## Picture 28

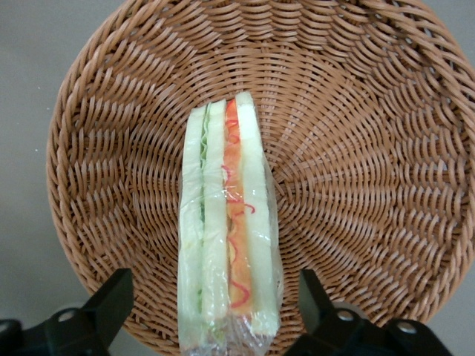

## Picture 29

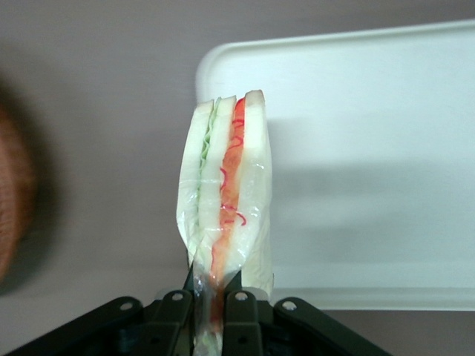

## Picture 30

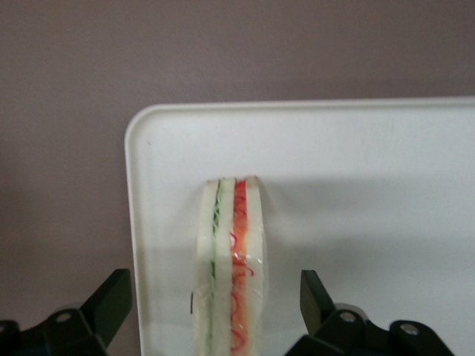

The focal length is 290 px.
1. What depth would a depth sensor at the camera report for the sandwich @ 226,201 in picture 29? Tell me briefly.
Estimated at 5.6 inches.
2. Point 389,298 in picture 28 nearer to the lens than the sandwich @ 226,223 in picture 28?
no
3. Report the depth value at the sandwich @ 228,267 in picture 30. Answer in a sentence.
It's roughly 7.2 inches from the lens.
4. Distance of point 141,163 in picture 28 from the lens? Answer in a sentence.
That's 9.1 inches.
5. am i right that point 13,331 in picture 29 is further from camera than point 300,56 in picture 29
yes
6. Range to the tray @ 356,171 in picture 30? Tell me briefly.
Close to 9.9 inches.
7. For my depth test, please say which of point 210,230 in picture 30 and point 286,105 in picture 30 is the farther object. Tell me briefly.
Probably point 286,105 in picture 30.
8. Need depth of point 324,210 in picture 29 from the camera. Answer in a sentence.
I'd estimate 11.3 inches.
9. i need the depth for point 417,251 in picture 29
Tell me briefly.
11.3 inches from the camera.
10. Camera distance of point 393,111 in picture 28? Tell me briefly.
About 8.2 inches from the camera.
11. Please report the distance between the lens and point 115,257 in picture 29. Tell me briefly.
Close to 12.9 inches.
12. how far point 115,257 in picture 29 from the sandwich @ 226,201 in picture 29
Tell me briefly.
Approximately 9.5 inches.
